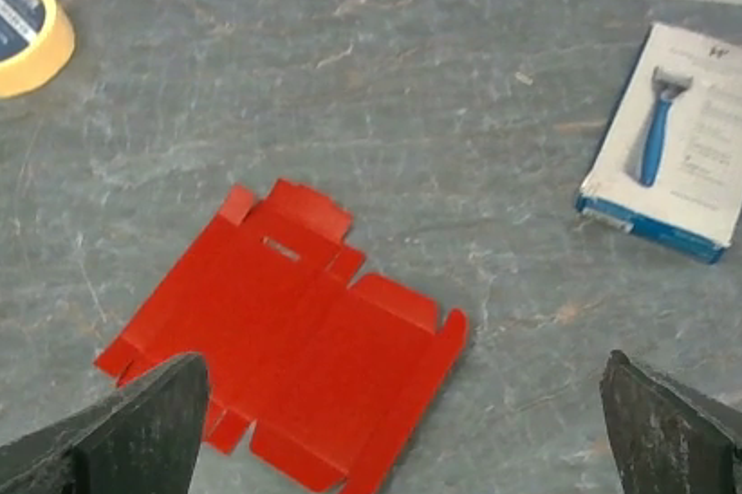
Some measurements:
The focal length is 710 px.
Input: What's the fingertip-to-target distance if the target is the box located at (674, 192)? No need to be exact. Tell me briefly.
Output: I estimate 43 cm.
